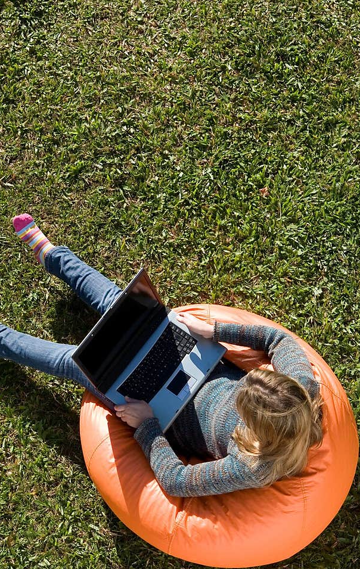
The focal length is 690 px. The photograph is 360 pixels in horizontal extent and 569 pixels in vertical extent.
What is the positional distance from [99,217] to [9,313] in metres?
0.86

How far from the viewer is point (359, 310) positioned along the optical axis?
4.50 meters

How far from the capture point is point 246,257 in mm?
4582

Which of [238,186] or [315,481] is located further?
[238,186]

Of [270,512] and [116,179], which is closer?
[270,512]

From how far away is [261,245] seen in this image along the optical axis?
4.59 m

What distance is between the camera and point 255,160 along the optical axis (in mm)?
4686

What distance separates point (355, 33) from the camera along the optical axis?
4.86 metres

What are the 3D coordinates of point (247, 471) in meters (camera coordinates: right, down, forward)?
(0.31, 0.85, 3.15)

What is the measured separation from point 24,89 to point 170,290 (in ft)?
5.79

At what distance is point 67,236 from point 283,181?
1517mm

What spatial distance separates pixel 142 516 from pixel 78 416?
3.18 ft

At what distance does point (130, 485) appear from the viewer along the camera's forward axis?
3640mm

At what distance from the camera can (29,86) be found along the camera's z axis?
4.82m

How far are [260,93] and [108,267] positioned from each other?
5.34 ft

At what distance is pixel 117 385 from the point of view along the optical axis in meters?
3.72

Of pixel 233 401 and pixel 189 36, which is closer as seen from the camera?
pixel 233 401

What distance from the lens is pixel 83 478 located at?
4310 millimetres

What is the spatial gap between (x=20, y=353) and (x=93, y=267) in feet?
2.55

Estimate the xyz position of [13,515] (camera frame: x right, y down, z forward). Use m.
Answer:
(-1.01, 1.40, 4.28)

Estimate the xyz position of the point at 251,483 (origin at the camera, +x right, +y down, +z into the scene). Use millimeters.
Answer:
(331, 921, 3199)
